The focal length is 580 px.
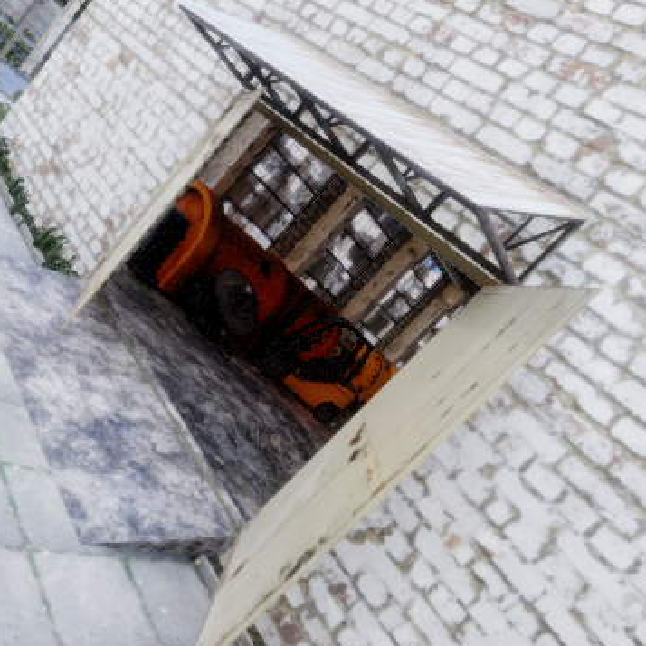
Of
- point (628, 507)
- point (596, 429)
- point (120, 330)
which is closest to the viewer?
point (628, 507)

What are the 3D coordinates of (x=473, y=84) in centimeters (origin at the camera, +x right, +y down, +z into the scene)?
(177, -275, 740)

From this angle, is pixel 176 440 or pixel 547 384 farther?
pixel 176 440

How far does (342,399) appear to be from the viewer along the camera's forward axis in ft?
48.0

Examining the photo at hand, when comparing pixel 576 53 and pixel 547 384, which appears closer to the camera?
pixel 547 384

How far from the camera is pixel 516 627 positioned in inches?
185

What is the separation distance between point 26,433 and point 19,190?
778 centimetres

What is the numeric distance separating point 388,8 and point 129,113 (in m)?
5.10

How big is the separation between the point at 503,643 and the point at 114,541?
3643 millimetres

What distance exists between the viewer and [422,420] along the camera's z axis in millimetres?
4159

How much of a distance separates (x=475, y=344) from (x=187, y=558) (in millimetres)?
3829

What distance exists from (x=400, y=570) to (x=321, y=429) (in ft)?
28.5

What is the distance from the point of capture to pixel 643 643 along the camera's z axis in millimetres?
4259

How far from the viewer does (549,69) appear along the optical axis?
22.8 ft

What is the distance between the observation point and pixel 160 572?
5.42 m

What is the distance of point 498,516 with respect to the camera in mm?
5167

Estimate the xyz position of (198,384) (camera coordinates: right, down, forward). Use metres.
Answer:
(-2.11, 1.09, 9.66)

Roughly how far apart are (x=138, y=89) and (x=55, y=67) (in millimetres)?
3512

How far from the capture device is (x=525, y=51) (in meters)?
7.21

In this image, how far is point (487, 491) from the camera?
17.4ft

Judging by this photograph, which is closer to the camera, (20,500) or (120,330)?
(20,500)

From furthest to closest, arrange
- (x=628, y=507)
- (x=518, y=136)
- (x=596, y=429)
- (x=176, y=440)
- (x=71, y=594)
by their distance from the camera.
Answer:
1. (x=176, y=440)
2. (x=518, y=136)
3. (x=596, y=429)
4. (x=628, y=507)
5. (x=71, y=594)

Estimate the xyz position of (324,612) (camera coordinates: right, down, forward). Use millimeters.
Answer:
(18, 2976, 5555)
